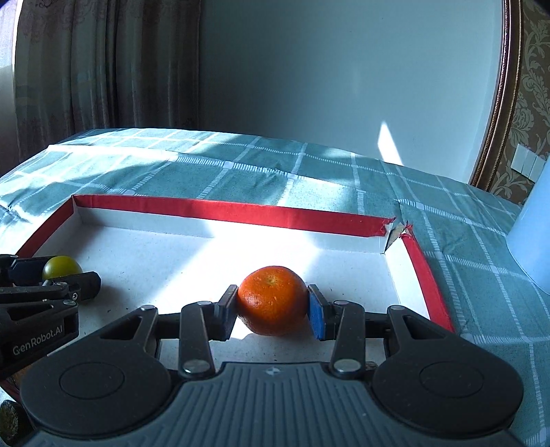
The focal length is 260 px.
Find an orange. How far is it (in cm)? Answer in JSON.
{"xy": [272, 297], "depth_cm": 12.4}
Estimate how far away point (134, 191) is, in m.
0.29
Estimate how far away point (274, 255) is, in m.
0.21
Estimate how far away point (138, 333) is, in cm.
6.7
